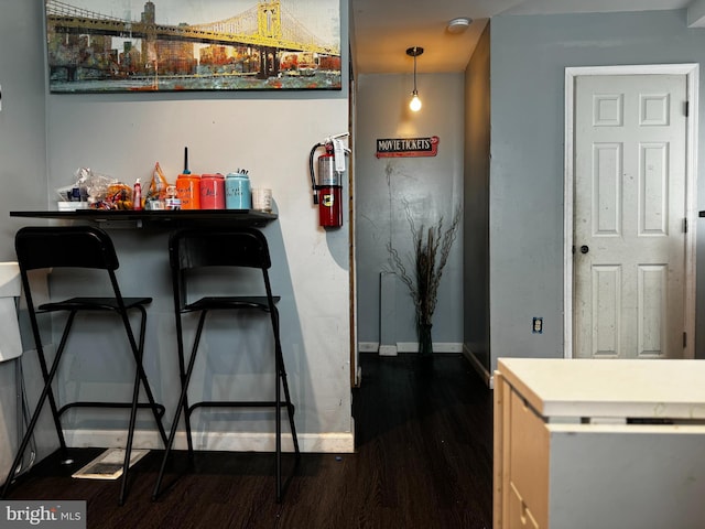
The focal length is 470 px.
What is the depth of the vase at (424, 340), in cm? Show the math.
Edges: (425, 323), (425, 357)
Real span ≈ 31.3 cm
Span in the image = 357 − 323 = 34 px
Depth = focal length × real span ÷ span in the image = 470 × 31.3 ÷ 34 = 432.7 cm
